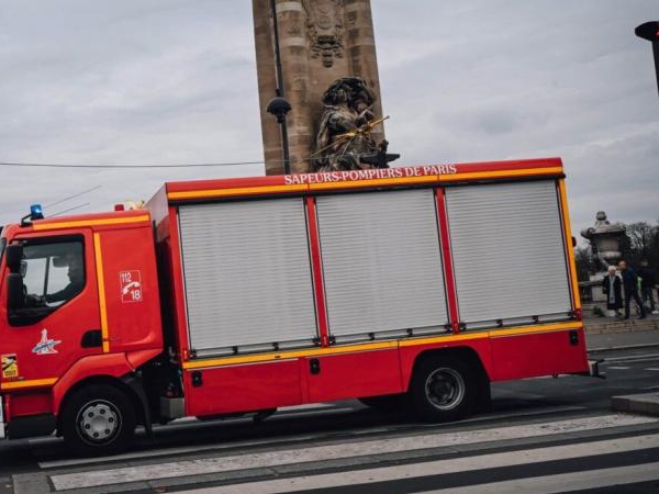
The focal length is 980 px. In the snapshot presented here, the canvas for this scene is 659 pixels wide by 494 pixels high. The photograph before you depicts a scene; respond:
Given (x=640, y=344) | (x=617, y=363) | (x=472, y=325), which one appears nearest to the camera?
(x=472, y=325)

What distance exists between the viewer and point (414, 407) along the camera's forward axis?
1164 cm

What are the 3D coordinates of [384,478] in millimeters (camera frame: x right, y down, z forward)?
(461, 1921, 8162)

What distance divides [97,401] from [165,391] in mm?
845

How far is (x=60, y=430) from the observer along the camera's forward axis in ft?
35.4

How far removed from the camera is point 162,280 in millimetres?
11986

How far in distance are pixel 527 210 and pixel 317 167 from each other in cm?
1370

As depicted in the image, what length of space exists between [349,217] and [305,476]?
3.97m

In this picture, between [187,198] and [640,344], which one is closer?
[187,198]

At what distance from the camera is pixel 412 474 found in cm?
823

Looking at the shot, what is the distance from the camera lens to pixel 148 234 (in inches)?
447

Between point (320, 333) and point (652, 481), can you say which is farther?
point (320, 333)

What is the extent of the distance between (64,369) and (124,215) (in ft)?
6.18

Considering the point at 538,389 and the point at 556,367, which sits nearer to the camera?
the point at 556,367

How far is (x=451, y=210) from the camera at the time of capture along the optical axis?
11954 millimetres

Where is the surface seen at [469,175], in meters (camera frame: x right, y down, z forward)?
(1.72, -0.88, 12.05)

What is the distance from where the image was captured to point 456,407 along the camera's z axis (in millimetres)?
11743

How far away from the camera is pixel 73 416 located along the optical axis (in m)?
10.8

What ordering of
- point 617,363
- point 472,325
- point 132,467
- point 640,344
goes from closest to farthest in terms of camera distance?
point 132,467 → point 472,325 → point 617,363 → point 640,344

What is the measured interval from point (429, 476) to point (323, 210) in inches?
169

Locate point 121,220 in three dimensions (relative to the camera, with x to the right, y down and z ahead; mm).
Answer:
(-2403, -311, 11355)

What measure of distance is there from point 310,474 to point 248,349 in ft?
9.39

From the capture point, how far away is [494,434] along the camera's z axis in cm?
1025
